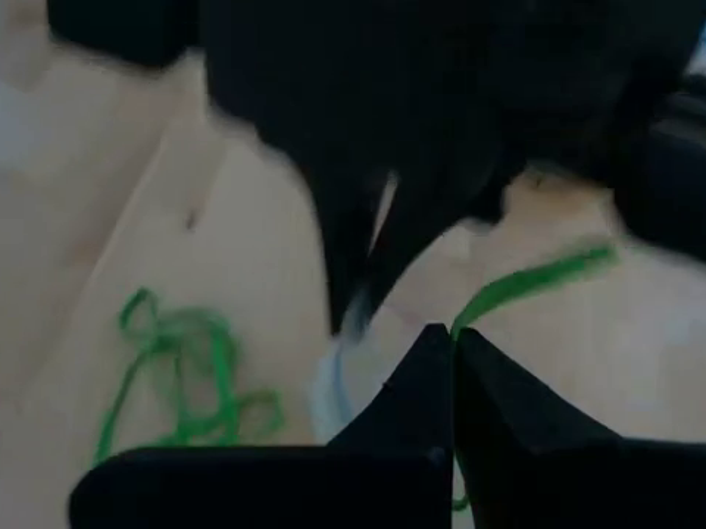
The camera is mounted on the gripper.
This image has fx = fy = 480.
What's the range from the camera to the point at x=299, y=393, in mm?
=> About 250 millimetres from the camera.
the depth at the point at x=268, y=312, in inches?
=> Roughly 10.7 inches from the viewpoint.
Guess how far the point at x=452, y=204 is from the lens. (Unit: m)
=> It's roughly 0.121 metres from the lens.
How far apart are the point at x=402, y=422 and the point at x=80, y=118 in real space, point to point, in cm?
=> Roughly 33.7 centimetres in a straight line.
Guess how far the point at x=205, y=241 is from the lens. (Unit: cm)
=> Around 28.9 centimetres.
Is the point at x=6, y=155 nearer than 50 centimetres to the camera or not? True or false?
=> true
